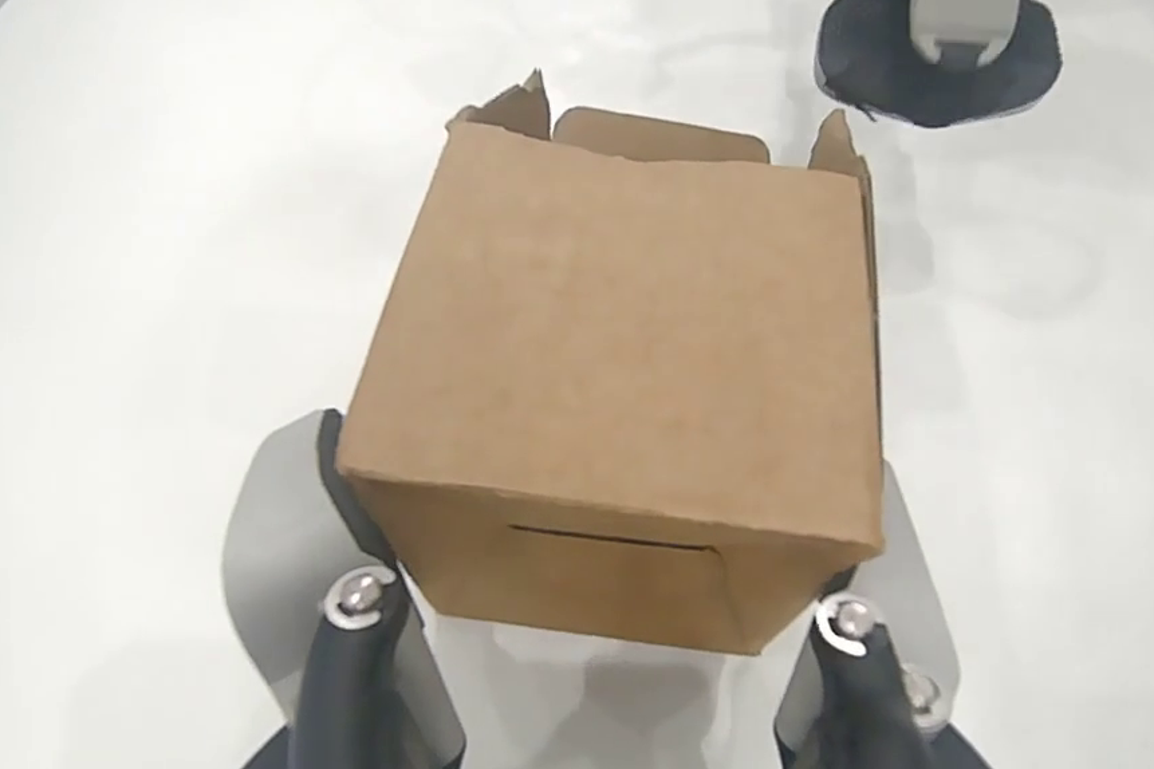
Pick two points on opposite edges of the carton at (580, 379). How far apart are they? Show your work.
Physical size ≈ 7.9 cm
Edge pixels: (362, 372), (881, 390)
Size in the image = sqrt((881 - 362)^2 + (390 - 372)^2) = 519 px
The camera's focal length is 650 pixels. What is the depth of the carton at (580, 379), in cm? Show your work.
Distance from the camera = focal length * physical size / size in the image = 650 * 7.9 / 519 = 9.9 cm
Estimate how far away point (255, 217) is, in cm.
21.8
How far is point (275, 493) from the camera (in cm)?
9.5
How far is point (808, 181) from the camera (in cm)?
12.2
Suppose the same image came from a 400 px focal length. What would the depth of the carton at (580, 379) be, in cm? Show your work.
Distance from the camera = focal length * physical size / size in the image = 400 * 7.9 / 519 = 6.1 cm
